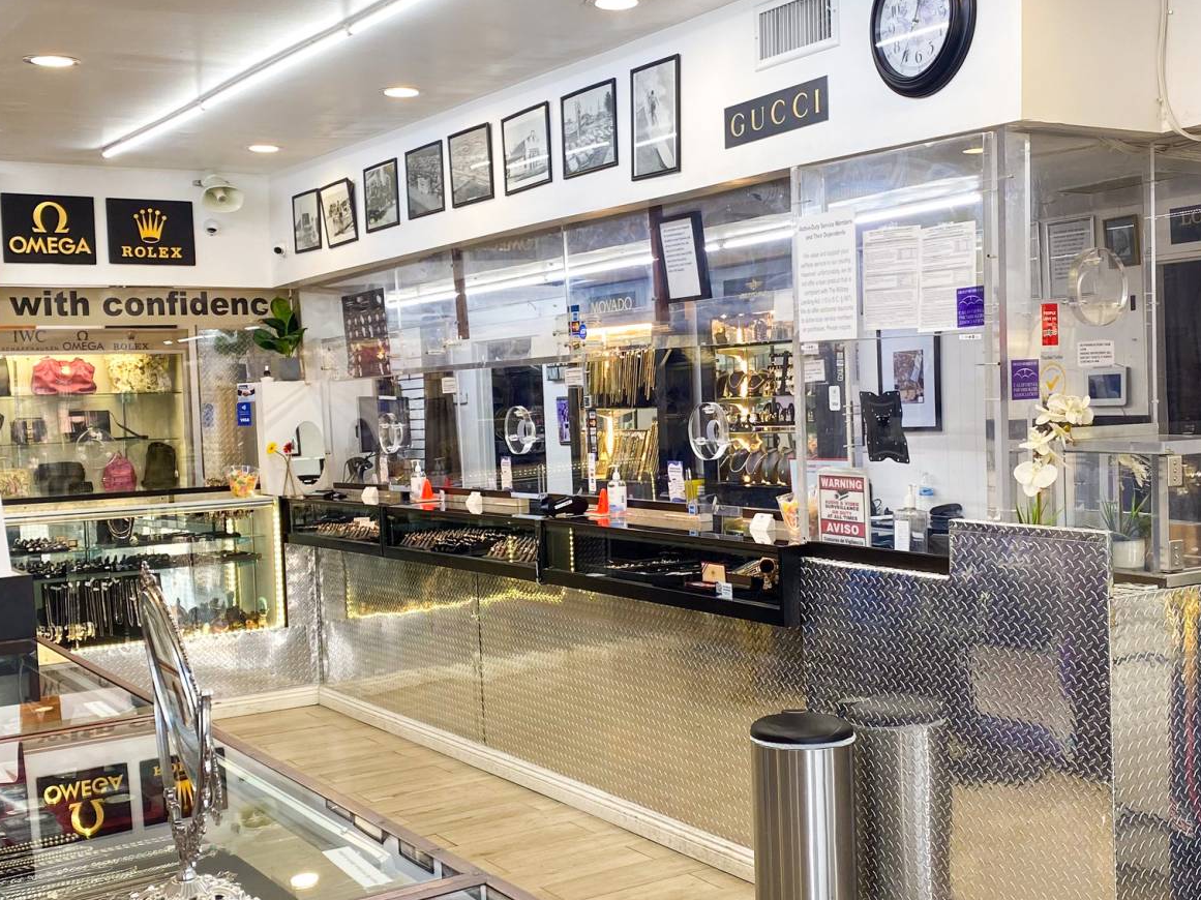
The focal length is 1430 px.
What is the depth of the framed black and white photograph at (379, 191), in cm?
767.6
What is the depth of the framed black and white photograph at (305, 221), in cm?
846.9
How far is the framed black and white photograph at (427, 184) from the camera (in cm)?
724.6
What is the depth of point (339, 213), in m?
8.117
